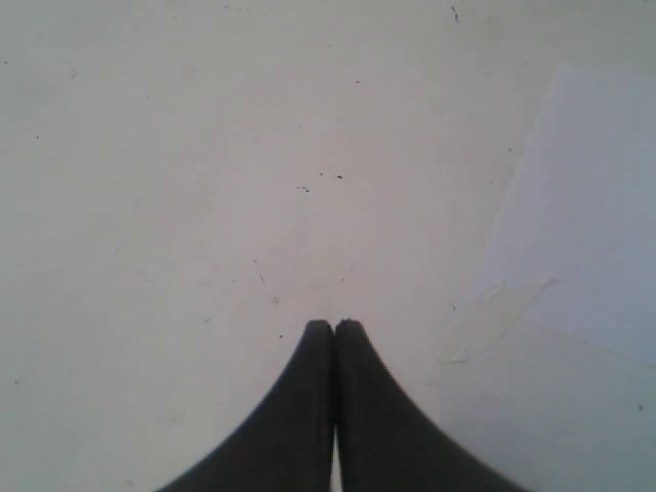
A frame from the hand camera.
Distance, please: fingertips to the paper near (x=575, y=224). In metres, please. Answer in JSON.
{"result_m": 0.208}

